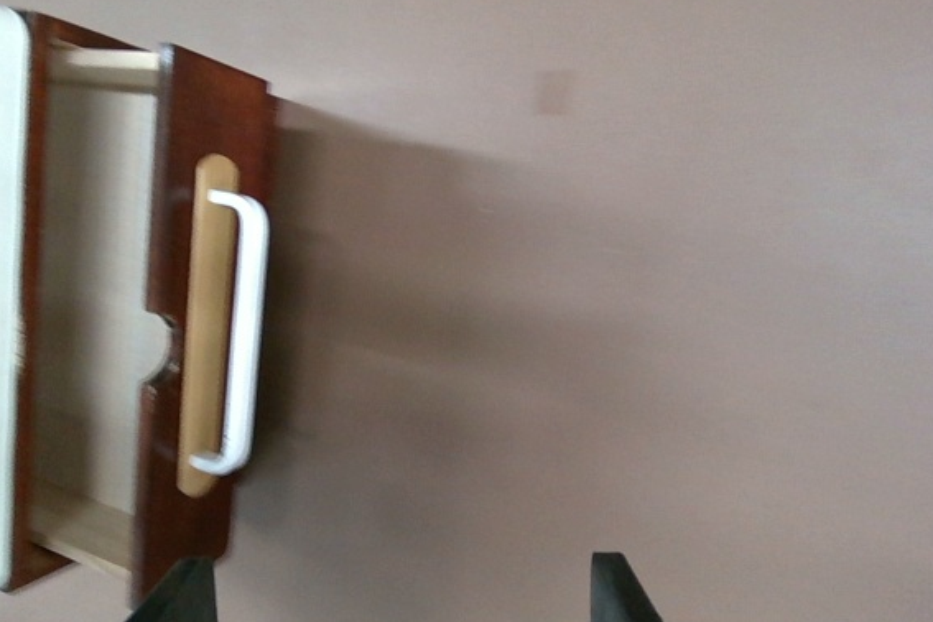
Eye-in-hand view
Along its own axes, the gripper should go toward the white loop handle located at (239, 336) by 4.2 in left and 0.5 in up.
Depth-wise, along the approach, the white loop handle located at (239, 336) lies in front of the fingers by 8.4 in.
